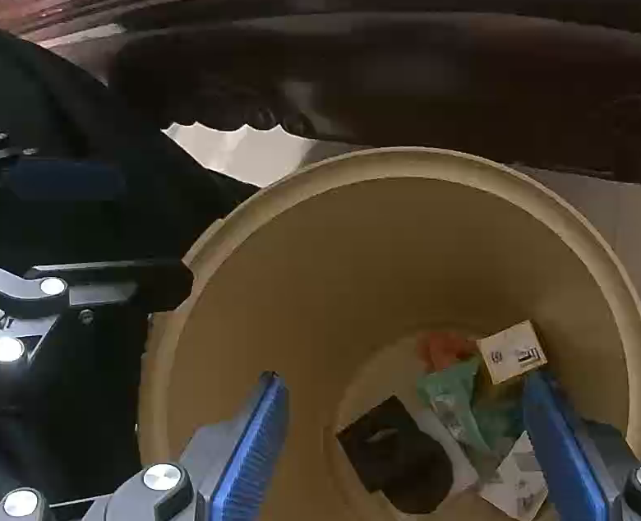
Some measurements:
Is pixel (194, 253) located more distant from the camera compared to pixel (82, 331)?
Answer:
yep
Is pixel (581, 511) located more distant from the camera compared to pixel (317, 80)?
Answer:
nope
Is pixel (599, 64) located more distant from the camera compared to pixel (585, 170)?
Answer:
nope
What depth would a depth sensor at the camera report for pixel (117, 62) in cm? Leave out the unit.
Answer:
37.1
